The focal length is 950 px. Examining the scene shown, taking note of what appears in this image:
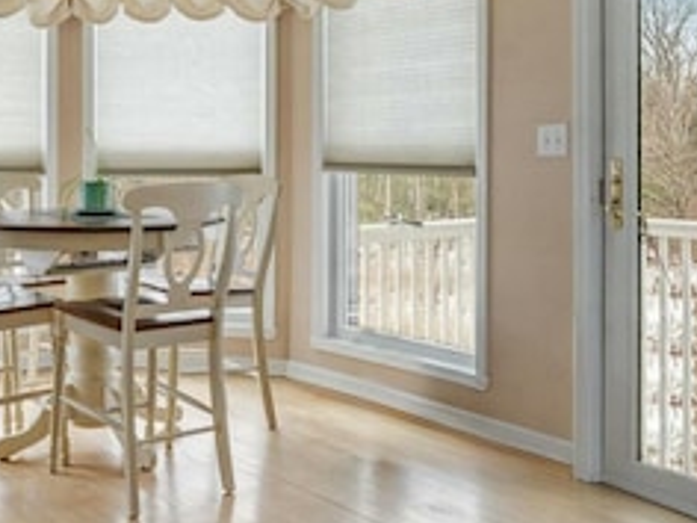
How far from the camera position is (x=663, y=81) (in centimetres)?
328

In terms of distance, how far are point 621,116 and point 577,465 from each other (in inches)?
47.3

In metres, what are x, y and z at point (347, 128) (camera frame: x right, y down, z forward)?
(-0.02, -0.61, 4.34)

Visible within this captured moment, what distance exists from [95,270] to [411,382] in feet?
4.80

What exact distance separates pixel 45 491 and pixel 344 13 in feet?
8.19

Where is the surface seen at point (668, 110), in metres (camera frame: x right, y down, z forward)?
(1.00, -0.50, 3.27)

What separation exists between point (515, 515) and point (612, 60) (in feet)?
5.02

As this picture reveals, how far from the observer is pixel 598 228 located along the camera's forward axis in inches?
136

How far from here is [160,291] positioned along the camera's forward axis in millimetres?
3675

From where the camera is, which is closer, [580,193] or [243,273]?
[580,193]

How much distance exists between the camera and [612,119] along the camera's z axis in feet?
11.2

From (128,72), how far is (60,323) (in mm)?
1704

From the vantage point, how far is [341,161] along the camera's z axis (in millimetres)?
4369

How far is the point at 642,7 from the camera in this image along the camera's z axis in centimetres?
332

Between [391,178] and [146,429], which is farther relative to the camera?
[391,178]

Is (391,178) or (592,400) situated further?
(391,178)

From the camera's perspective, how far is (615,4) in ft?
11.1

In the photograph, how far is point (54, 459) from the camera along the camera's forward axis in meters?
3.21

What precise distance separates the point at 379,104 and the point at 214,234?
1.00m

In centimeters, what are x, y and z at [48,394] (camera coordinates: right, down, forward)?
(-108, 48, 333)

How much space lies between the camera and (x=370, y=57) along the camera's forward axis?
13.9ft
